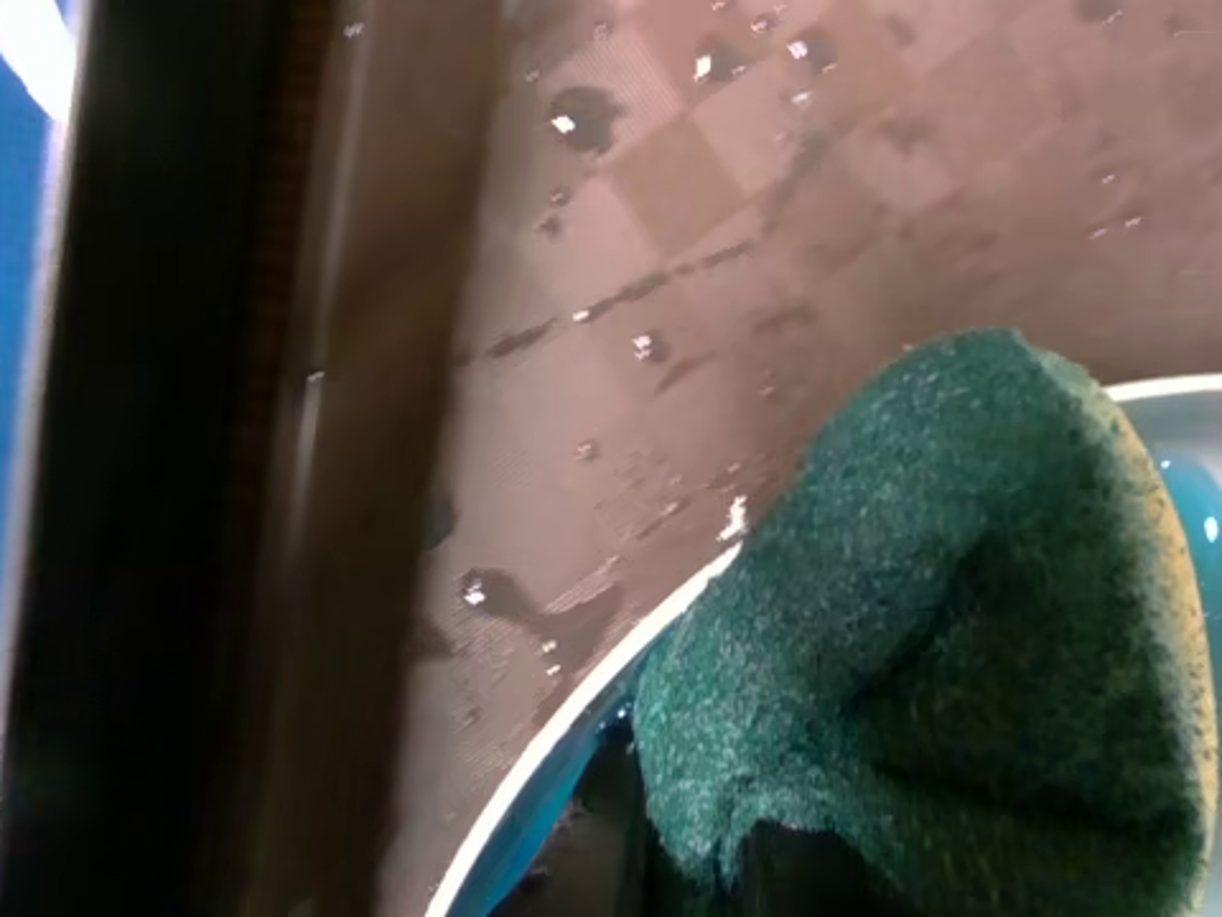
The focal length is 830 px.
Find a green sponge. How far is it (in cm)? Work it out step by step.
Location: (925, 689)
Edge pixels: (684, 619), (1204, 625)
Size in the image = √((1204 − 684)² + (625 − 619)²) = 520 px
True size ≈ 5.1 cm
Distance = focal length × true size / size in the image = 830 × 5.1 / 520 = 8.1 cm
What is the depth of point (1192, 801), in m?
0.078
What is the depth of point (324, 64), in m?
0.089
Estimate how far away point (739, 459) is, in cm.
9.9
